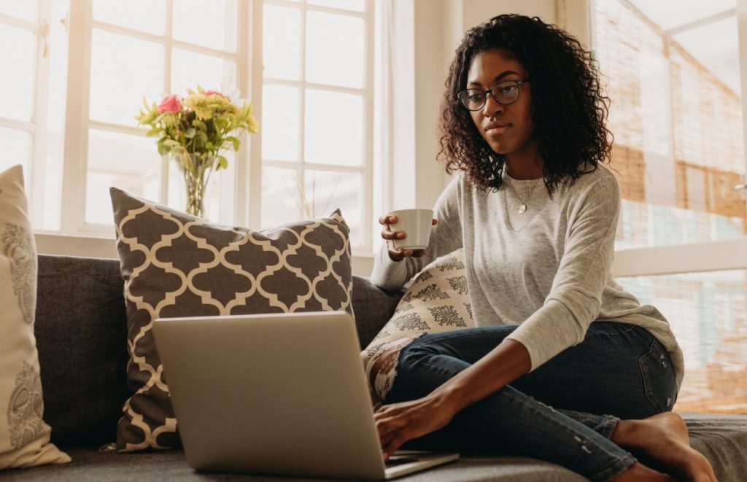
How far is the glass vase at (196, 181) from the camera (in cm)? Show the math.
Endpoints: (194, 154), (194, 216)
Real size ≈ 19.5 cm
Size in pixels = 216 − 154 = 62 px
Focal length ≈ 730 px
Distance from the camera = focal length × real size ÷ size in pixels = 730 × 19.5 ÷ 62 = 229.6 cm
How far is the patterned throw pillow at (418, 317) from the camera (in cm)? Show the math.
Endpoints: (462, 250), (374, 406)
Real size ≈ 45.0 cm
Size in pixels = √((462 − 374)² + (406 − 250)²) = 179 px
Distance from the camera = focal length × real size ÷ size in pixels = 730 × 45.0 ÷ 179 = 183.5 cm
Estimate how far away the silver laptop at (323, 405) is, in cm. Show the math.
Endpoints: (189, 466), (456, 455)
Real size ≈ 34.6 cm
Size in pixels = √((456 − 189)² + (466 − 455)²) = 267 px
Distance from the camera = focal length × real size ÷ size in pixels = 730 × 34.6 ÷ 267 = 94.6 cm
